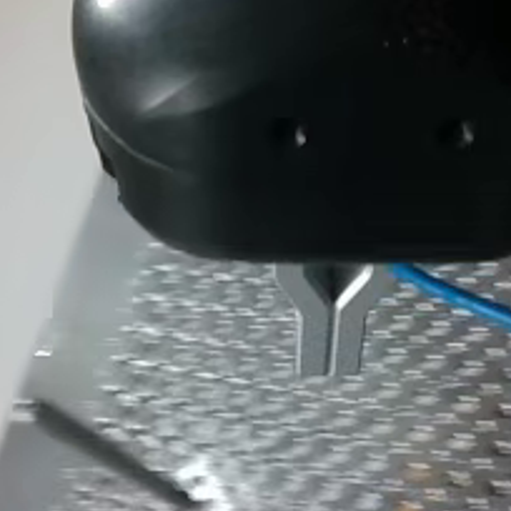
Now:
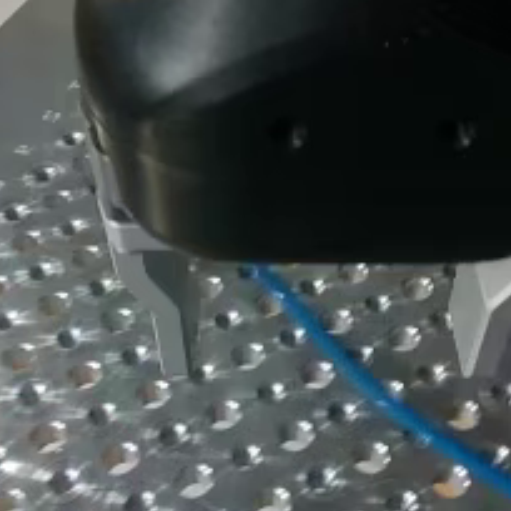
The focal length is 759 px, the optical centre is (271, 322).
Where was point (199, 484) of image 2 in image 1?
out of view
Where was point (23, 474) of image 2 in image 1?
out of view
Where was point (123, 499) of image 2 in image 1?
out of view
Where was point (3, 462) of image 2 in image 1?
out of view
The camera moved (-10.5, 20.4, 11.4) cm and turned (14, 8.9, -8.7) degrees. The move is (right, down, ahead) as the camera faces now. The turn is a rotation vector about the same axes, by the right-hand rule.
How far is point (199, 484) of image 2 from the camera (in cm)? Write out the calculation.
Match in image 1: out of view, so can't triangulate
Estimated depth ≈ 18.8 cm
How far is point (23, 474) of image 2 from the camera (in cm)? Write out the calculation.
Match in image 1: out of view, so can't triangulate
Estimated depth ≈ 18.9 cm
